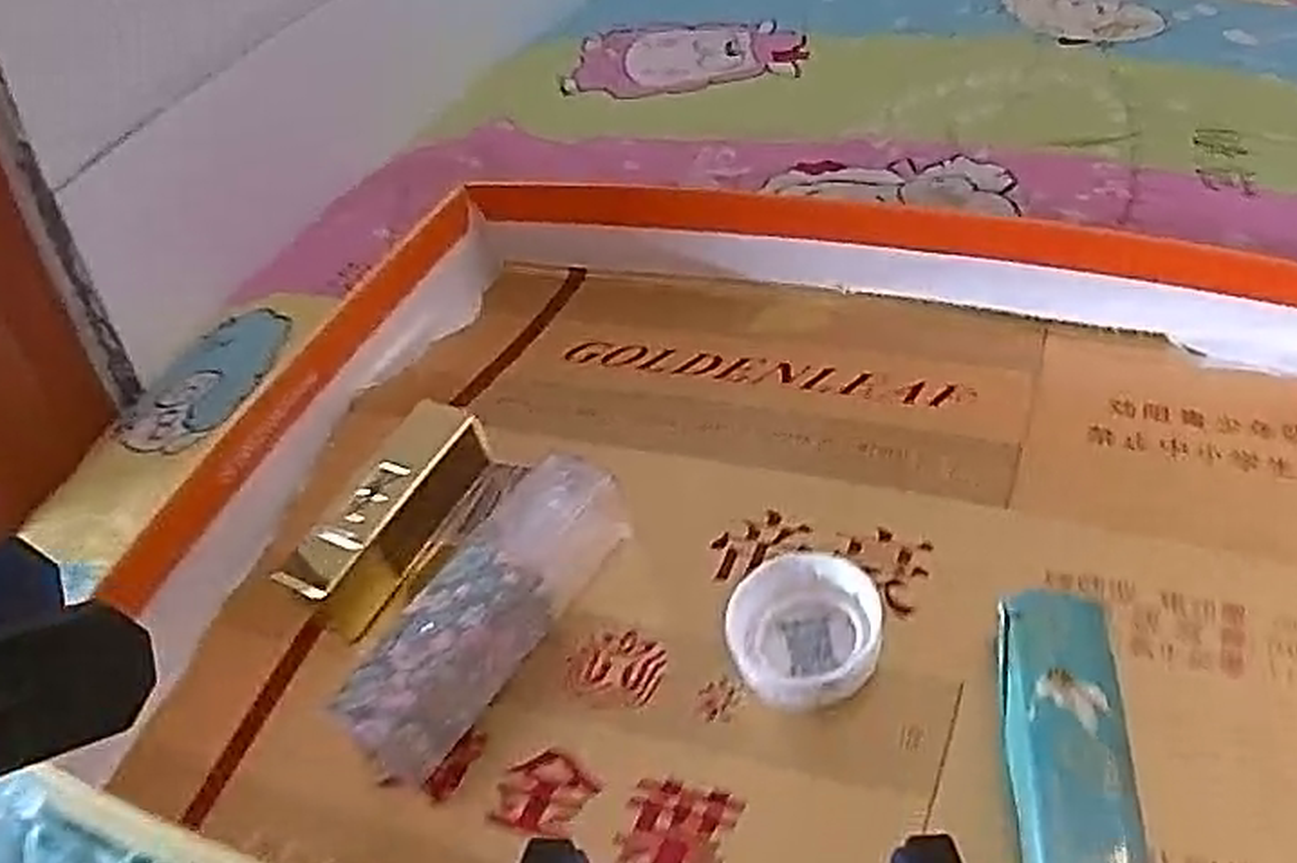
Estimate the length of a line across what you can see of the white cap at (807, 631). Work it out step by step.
Real span ≈ 3.1 cm
Edges: (725, 631), (882, 631)
Span in the image = 882 - 725 = 157 px
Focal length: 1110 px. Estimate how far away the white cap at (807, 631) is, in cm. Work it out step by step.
Distance from the camera = focal length × real span / span in the image = 1110 × 3.1 / 157 = 21.9 cm
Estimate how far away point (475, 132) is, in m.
0.432
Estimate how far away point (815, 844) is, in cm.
19.8
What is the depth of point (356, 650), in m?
0.240
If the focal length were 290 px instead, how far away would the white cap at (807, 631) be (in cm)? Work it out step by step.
Distance from the camera = focal length × real span / span in the image = 290 × 3.1 / 157 = 5.7 cm
